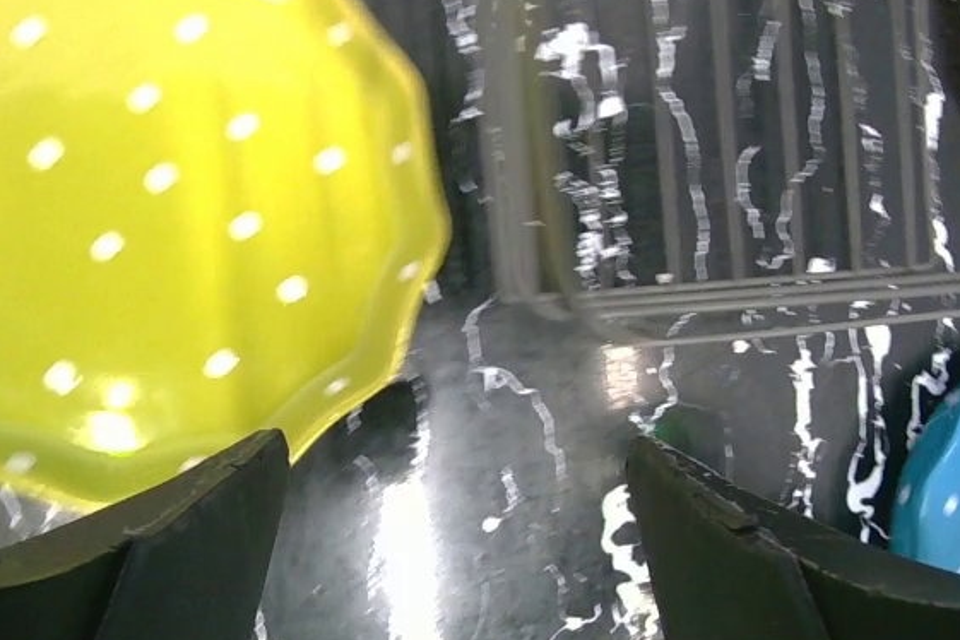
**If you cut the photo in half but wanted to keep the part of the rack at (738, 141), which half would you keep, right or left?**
right

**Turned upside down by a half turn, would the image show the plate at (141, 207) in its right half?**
yes

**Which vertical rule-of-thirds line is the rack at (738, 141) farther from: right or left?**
left

